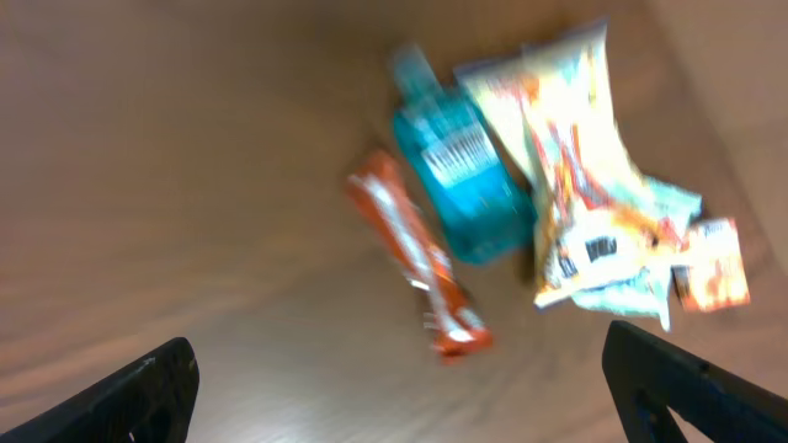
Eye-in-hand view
1. Left or right: which way must the jaws travel to line up with the packet seen at <376, 185>?
Left, as far as I can tell.
2. Along the tool's pointing axis, how far past the tip is the packet seen at <376, 185>? No need to be exact.
10 inches forward.
